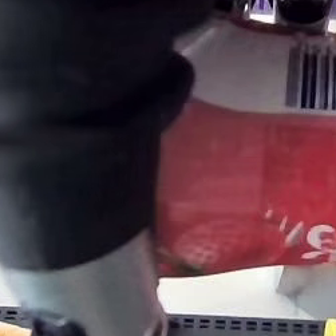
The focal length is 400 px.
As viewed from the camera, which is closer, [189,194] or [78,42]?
[78,42]

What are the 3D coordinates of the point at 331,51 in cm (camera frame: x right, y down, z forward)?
(3.4, -2.5, 8.2)

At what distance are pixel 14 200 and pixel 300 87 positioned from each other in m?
0.055

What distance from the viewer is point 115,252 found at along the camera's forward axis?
6.9 centimetres

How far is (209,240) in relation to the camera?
0.268 feet

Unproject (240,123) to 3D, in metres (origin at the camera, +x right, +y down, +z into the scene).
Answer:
(0.014, -0.009, 0.078)

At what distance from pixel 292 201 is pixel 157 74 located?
0.129ft

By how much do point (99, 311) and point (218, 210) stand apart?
0.091 ft

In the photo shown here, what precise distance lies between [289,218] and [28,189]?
0.050 metres

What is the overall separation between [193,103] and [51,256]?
0.037 metres

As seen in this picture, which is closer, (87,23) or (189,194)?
(87,23)

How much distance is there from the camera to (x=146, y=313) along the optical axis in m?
0.080

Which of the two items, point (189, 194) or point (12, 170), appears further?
point (189, 194)

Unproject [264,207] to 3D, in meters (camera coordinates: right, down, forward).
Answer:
(0.019, 0.008, 0.079)

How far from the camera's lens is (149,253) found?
0.076 m

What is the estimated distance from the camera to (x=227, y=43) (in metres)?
0.083

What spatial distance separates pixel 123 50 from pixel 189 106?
2.8cm

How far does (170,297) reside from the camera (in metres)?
0.729

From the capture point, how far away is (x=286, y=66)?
0.081m

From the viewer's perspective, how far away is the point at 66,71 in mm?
50

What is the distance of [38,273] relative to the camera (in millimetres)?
69
